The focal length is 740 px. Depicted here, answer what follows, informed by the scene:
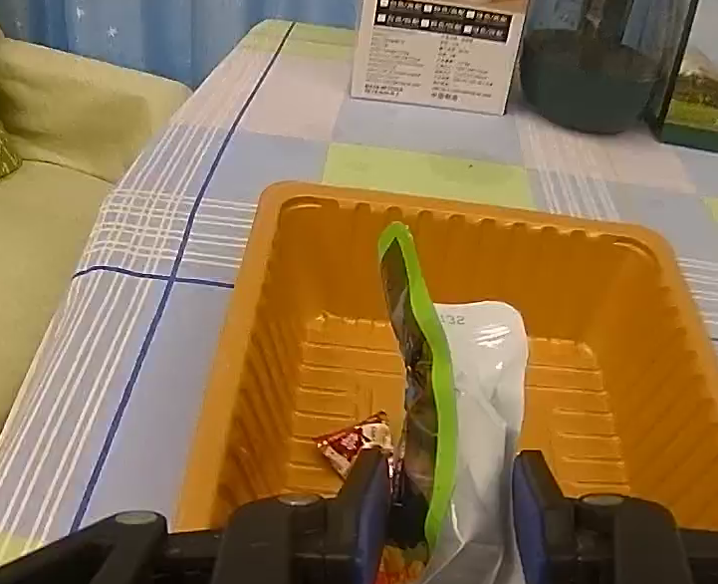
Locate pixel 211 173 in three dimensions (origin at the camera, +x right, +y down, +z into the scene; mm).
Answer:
(-102, -80, 499)

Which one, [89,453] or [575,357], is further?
[575,357]

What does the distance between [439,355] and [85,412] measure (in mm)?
254

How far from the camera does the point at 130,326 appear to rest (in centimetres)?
38.1

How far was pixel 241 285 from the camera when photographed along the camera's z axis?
31.5 centimetres

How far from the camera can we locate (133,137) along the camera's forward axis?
3.495 feet

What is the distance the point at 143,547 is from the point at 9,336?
835 mm

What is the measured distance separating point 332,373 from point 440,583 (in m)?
0.240

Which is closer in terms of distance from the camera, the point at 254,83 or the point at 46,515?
the point at 46,515

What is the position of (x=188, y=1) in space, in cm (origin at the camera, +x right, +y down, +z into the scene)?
(-27.7, -45.2, 109.2)

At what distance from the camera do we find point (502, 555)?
5.10 inches

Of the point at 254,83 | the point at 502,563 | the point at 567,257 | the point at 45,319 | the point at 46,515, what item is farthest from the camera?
the point at 45,319

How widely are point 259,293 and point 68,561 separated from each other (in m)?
0.226

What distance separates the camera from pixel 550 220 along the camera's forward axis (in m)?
0.376

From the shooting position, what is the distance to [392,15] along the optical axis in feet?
1.877

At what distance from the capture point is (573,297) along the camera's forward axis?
0.388 meters

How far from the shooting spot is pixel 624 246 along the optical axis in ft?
1.231

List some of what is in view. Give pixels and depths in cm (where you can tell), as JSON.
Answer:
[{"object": "dark glass jar", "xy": [598, 35]}, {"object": "orange plastic tray", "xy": [658, 294], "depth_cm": 35.1}]
